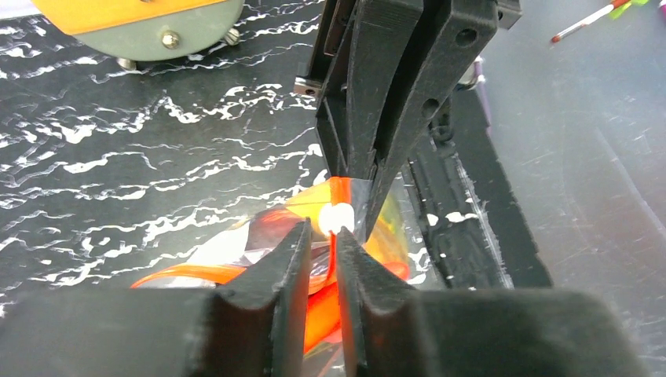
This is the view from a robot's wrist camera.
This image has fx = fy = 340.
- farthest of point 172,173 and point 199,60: Point 199,60
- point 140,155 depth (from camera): 44.7 cm
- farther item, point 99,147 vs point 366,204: Point 99,147
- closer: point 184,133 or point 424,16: Point 424,16
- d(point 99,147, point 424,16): 46.7 cm
